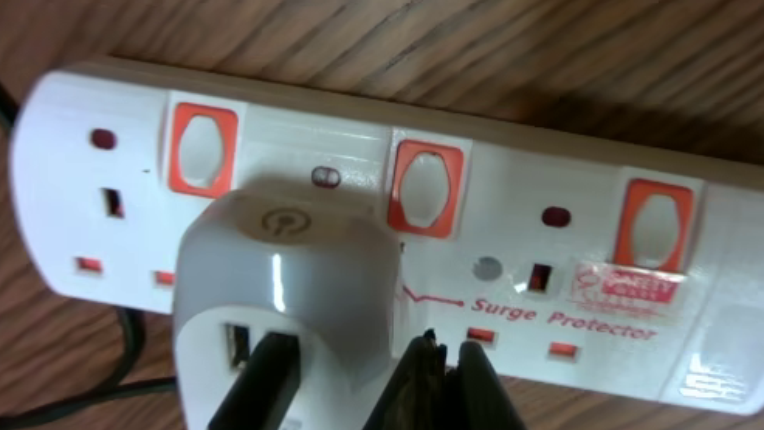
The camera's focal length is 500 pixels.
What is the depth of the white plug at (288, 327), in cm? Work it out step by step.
Real size ≈ 4.3 cm
Edges: (174, 319), (392, 335)
Size in pixels = √((392 - 174)² + (335 - 319)²) = 219 px
Depth = focal length · real size / size in pixels = 500 · 4.3 / 219 = 9.8 cm
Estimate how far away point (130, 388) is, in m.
0.194
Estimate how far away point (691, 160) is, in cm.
12.6
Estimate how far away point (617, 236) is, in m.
0.117
